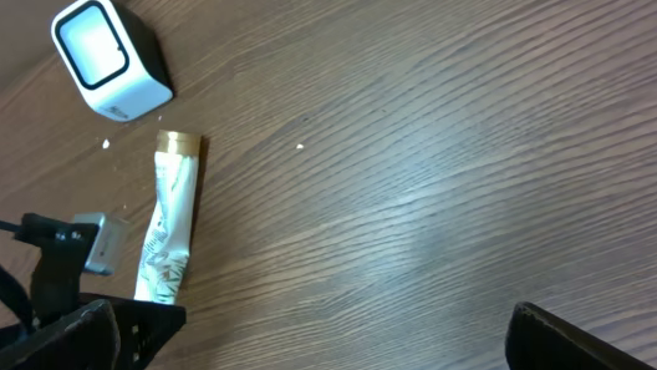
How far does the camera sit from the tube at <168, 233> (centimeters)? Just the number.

44.8

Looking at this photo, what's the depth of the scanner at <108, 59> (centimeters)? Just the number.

43.7

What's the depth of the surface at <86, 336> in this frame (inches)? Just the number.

3.2

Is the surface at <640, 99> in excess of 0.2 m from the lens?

yes

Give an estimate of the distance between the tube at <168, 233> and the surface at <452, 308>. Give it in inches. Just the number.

12.2

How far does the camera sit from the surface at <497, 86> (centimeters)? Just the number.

39.0

